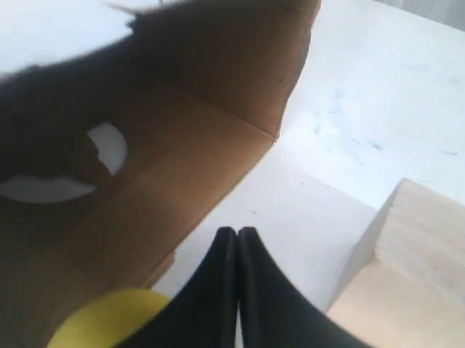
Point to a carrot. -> I can't see the carrot here.
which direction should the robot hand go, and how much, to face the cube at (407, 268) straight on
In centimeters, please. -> right: 6.9 cm, down: 2.1 cm
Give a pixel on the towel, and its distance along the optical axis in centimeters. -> I can't see the towel here.
